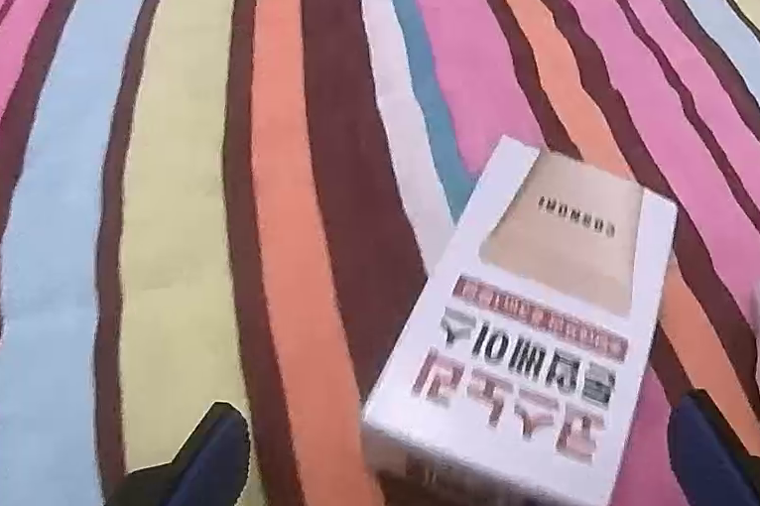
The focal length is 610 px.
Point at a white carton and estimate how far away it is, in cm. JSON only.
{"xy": [504, 395], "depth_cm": 10.7}
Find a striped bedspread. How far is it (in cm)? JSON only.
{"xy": [129, 117], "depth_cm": 16.5}
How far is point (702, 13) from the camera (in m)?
0.262
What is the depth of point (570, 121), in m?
0.195
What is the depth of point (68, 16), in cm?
18.9
